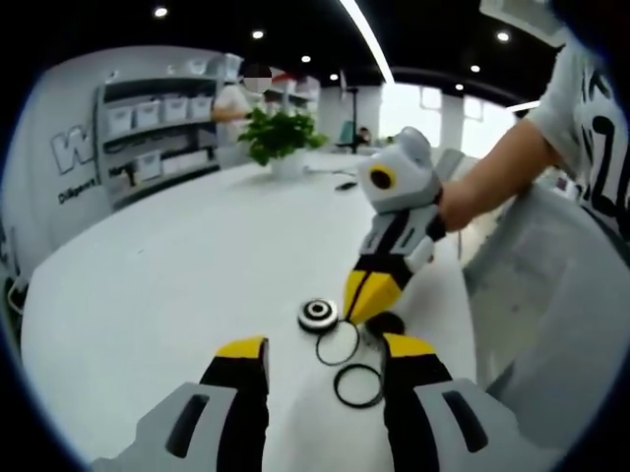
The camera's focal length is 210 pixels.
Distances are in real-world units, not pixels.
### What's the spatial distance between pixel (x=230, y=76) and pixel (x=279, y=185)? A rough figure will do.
~243 cm

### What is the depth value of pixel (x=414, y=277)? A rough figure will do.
The depth is 28 cm.

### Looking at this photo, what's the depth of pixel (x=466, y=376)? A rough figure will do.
Estimated at 14 cm.

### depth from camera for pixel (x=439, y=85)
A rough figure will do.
I'd say 331 cm.

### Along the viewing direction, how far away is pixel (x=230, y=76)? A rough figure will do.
It's roughly 186 cm from the lens.

